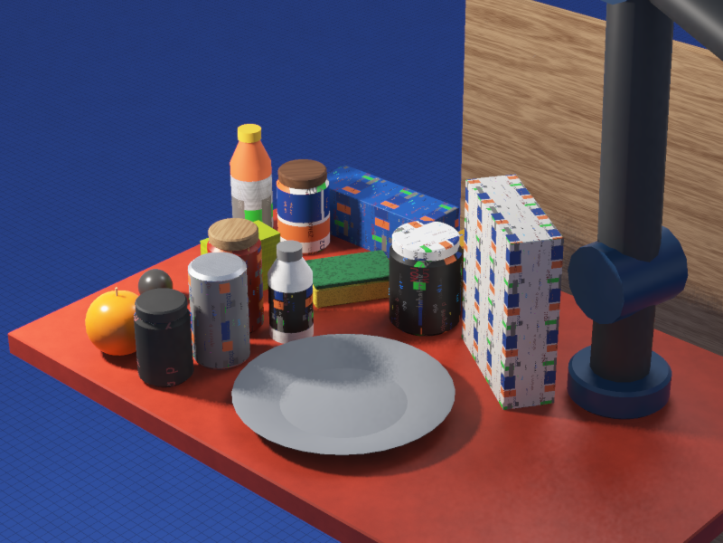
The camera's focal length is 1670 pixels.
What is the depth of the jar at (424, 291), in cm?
197.5
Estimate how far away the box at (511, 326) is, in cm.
187.1
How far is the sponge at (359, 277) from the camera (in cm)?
208.2
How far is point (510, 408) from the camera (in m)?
1.838
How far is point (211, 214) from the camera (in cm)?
393.8
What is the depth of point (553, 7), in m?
2.374
